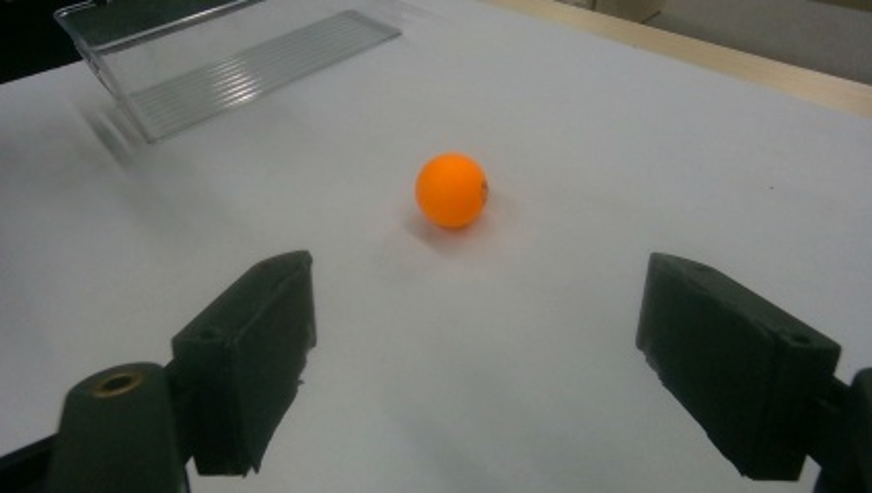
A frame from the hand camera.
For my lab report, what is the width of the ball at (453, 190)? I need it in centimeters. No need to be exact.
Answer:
4 cm
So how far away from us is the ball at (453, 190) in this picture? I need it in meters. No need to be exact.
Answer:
0.24 m
